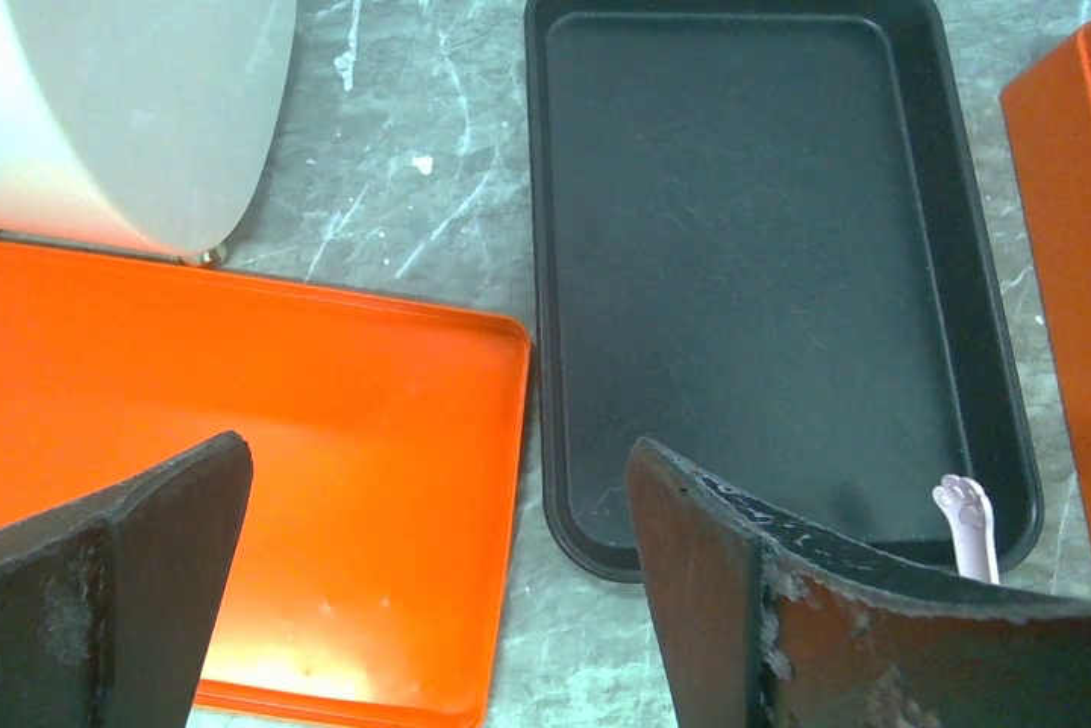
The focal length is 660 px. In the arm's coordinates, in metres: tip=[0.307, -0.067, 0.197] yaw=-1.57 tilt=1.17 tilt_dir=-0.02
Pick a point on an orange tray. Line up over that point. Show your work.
Orange tray: at (78, 360)
Going straight down, the gripper lands at: (430, 505)
Error right in the picture ≈ -0.185 m
Error up in the picture ≈ 0.070 m
Picture right, in the arm's axes = (cos(yaw), sin(yaw)) = (cos(-1.57), sin(-1.57)) = (0.001, -1.000)
Picture up, in the arm's axes = (-sin(yaw), cos(yaw)) = (1.000, 0.001)
Move = error right * picture right + error up * picture up = -0.185 * (0.001, -1.000) + 0.070 * (1.000, 0.001) = (0.070, 0.185) m
New position = tip + move = (0.307, -0.067) + (0.070, 0.185) = (0.377, 0.118) m
Length of the move = sqrt(0.070^2 + 0.185^2) = 0.198 m
Lined up before the move (within 0.02 m)? 0.198 >= 0.02, so no
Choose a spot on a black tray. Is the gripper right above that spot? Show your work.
Black tray: at (773, 332)
Going straight down, the gripper lands at: (430, 505)
Error right in the picture ≈ 0.182 m
Error up in the picture ≈ 0.094 m
Picture right, in the arm's axes = (cos(yaw), sin(yaw)) = (cos(-1.57), sin(-1.57)) = (0.001, -1.000)
Picture up, in the arm's axes = (-sin(yaw), cos(yaw)) = (1.000, 0.001)
Move = error right * picture right + error up * picture up = 0.182 * (0.001, -1.000) + 0.094 * (1.000, 0.001) = (0.094, -0.182) m
New position = tip + move = (0.307, -0.067) + (0.094, -0.182) = (0.401, -0.249) m
Length of the move = sqrt(0.094^2 + (-0.182)^2) = 0.205 m
Lined up (within 0.02 m)? 0.205 >= 0.02, so no
